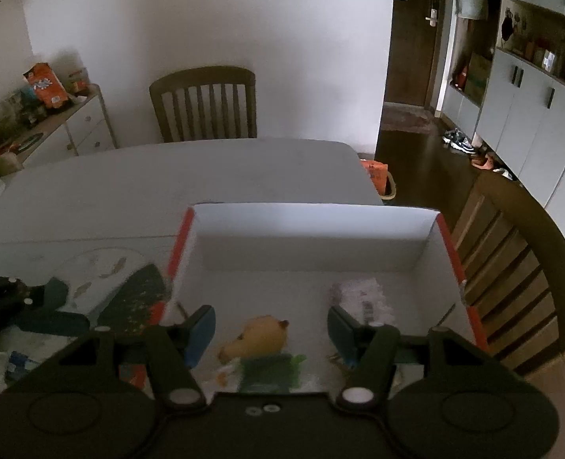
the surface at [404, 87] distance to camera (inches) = 100.2
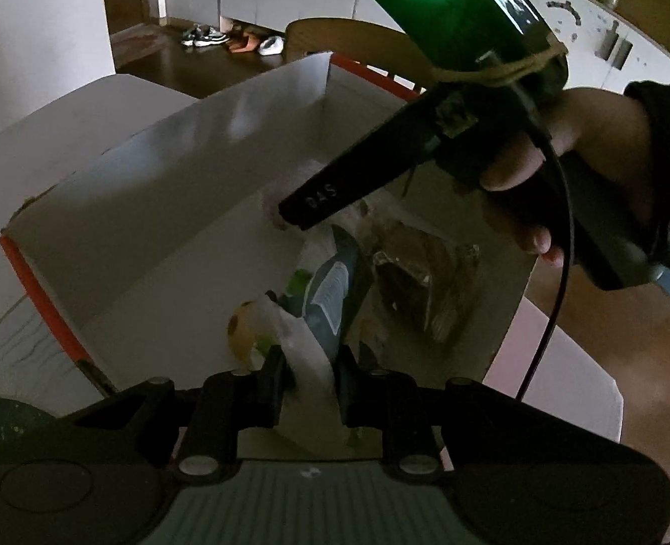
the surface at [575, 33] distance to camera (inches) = 42.6
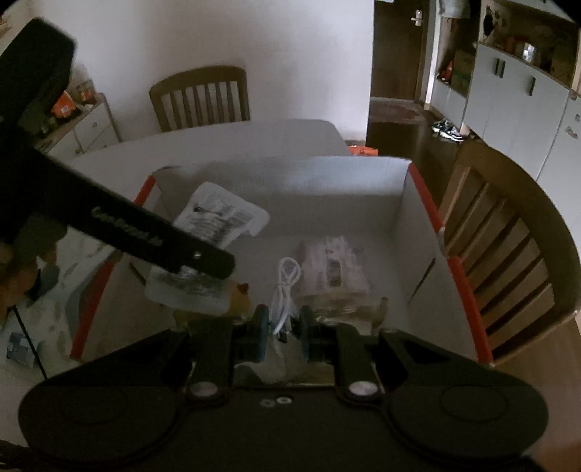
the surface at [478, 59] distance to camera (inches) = 52.2
